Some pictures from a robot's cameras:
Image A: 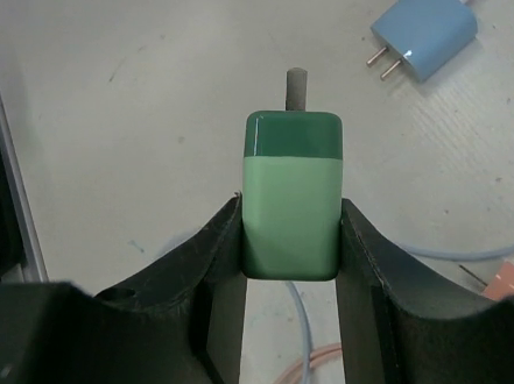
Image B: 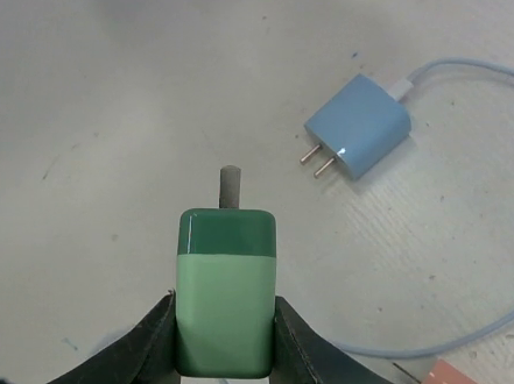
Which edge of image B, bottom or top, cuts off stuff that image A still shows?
bottom

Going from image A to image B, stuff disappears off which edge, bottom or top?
bottom

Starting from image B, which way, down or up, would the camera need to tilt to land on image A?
down

